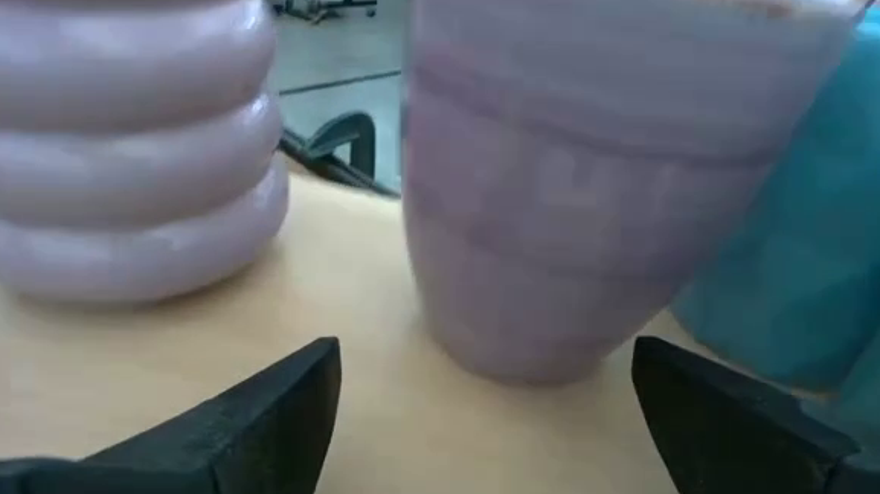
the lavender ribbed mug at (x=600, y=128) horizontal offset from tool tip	Right: 1.6 cm.
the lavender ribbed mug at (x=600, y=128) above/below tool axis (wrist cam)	Up: 4.9 cm.
